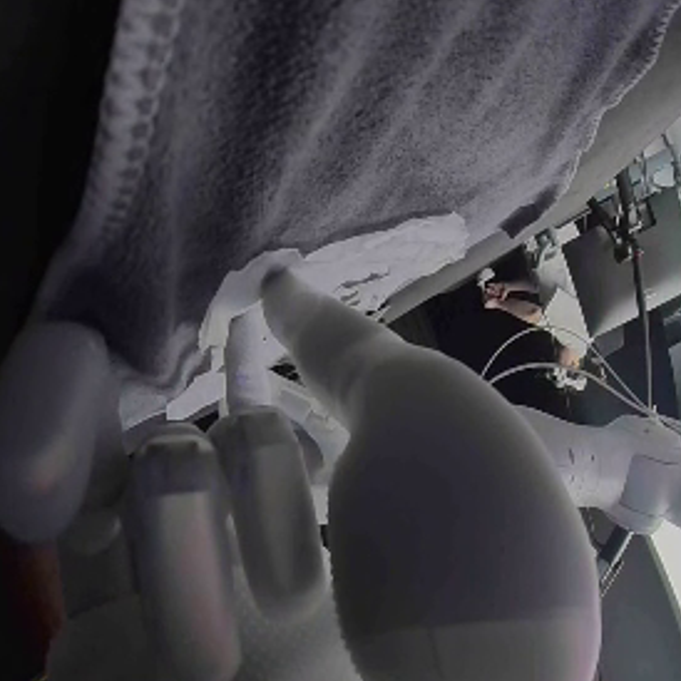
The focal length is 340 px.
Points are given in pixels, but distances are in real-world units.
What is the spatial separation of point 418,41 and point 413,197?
77mm

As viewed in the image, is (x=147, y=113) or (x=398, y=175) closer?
(x=147, y=113)

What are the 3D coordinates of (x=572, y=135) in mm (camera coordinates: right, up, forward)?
(116, 85, 137)

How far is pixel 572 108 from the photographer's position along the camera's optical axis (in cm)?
10.9

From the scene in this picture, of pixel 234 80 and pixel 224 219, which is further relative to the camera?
pixel 224 219

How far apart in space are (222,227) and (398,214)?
0.086 meters

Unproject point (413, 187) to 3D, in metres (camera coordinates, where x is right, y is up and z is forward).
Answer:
(0.028, 0.047, 0.123)

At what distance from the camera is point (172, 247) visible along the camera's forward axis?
0.067 meters

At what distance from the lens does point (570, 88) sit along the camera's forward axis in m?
0.094

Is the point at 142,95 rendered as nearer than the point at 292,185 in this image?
Yes

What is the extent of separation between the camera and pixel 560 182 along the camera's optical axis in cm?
21.0

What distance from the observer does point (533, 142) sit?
13.0cm

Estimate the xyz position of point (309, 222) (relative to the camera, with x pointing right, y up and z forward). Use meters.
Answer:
(-0.010, 0.031, 0.107)

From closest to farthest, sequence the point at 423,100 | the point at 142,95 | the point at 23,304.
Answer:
the point at 142,95 < the point at 23,304 < the point at 423,100

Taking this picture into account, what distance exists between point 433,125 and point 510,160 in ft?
0.252

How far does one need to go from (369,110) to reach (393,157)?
0.090 feet

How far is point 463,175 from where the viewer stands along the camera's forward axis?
133 mm

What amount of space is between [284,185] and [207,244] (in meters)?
0.024

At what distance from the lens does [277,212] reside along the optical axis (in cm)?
8.6

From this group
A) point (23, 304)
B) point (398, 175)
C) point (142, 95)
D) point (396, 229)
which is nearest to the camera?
point (142, 95)

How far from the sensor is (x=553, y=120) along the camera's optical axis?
0.377ft

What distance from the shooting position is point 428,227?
0.167 metres

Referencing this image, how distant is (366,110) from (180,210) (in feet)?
0.142
